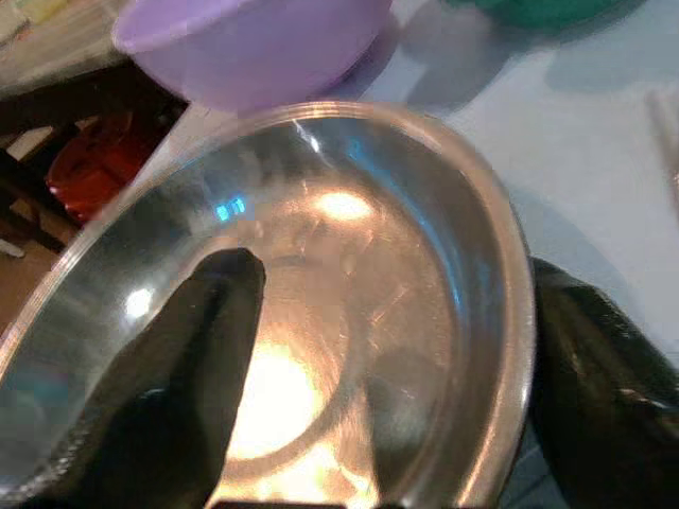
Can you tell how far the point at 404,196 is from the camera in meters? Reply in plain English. It's roughly 0.130 m from the lens.
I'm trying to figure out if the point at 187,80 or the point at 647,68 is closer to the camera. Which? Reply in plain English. the point at 647,68
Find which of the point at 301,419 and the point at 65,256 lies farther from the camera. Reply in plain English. The point at 65,256 is the more distant one.
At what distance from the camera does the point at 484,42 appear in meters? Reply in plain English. 0.182 m from the camera.
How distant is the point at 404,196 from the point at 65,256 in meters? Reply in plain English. ~0.138 m
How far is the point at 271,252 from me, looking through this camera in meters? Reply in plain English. Approximately 0.165 m.
